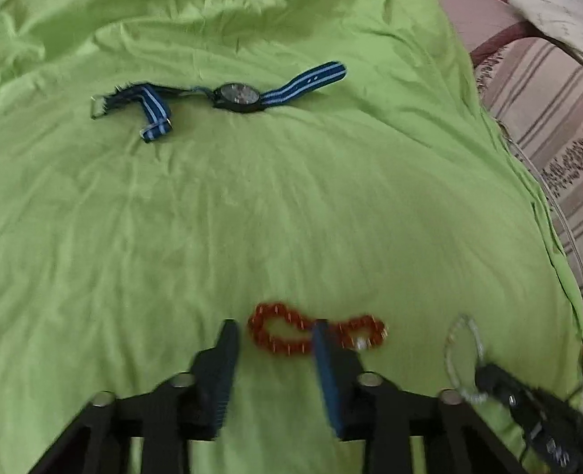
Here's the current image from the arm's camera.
camera-to-green bedsheet at pixel [234, 208] distance	158 millimeters.
the blue striped strap at pixel [234, 94] z distance from camera	217 millimeters.
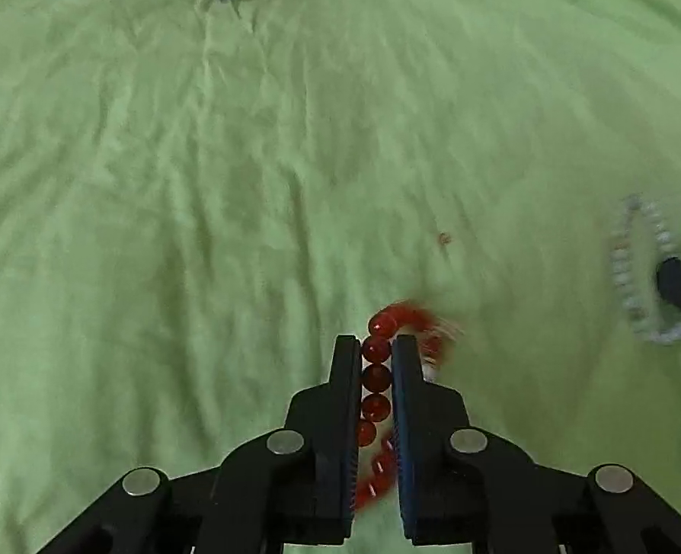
camera-to-green sheet at pixel [152, 176] distance	158 millimeters.
point [288, 437] z distance from camera	81 millimeters.
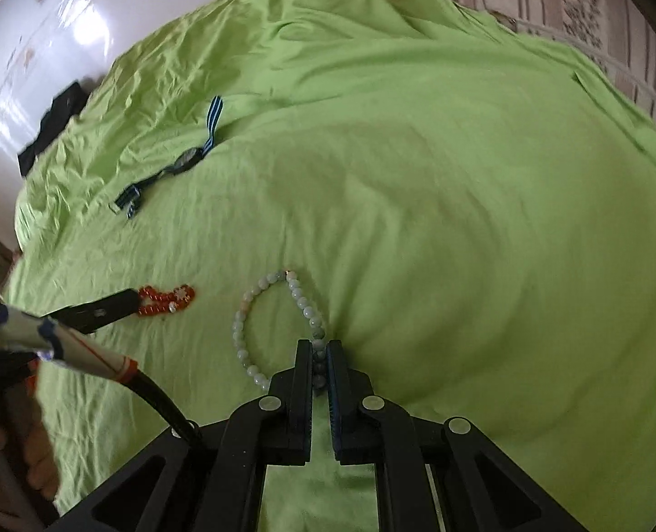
camera-to-point [207, 151] distance	298 millimeters.
point [426, 383] z distance from camera	98 millimeters.
